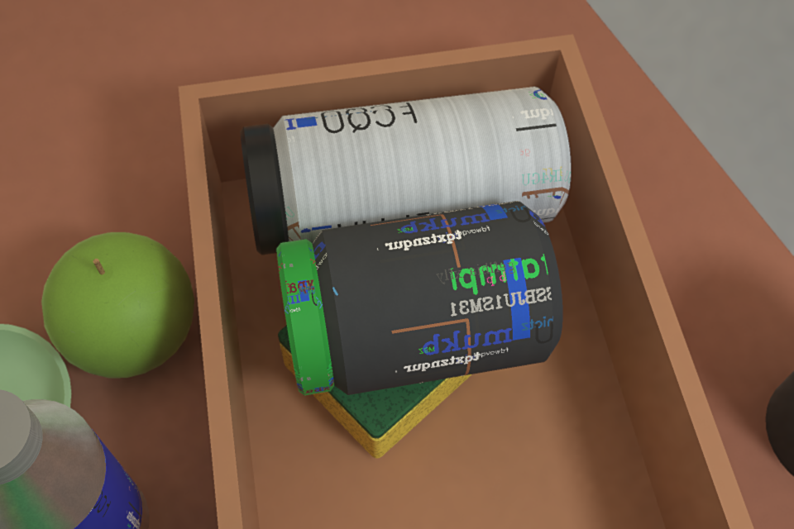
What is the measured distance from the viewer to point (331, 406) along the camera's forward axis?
44.1 cm

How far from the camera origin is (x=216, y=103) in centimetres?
46.3

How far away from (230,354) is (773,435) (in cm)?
25.8

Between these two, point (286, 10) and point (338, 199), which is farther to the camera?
point (286, 10)

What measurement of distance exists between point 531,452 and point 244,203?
20.2 cm

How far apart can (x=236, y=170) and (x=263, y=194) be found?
11.5 cm

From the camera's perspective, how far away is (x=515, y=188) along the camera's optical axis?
0.420 m

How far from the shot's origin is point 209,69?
0.563 m

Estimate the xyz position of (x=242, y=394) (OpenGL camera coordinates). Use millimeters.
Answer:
(-73, -62, -448)

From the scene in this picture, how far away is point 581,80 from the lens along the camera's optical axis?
46.5 centimetres

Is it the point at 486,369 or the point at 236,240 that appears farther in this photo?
the point at 236,240

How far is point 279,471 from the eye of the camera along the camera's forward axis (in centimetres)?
44.0

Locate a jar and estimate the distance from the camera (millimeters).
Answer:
[404, 163], 410 millimeters

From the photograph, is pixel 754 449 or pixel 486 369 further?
pixel 754 449

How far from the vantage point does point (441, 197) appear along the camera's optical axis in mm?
416

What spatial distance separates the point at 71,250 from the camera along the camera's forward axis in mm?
438

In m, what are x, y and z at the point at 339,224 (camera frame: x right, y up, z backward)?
(-0.025, 0.018, -0.414)

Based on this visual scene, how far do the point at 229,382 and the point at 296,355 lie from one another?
39 millimetres
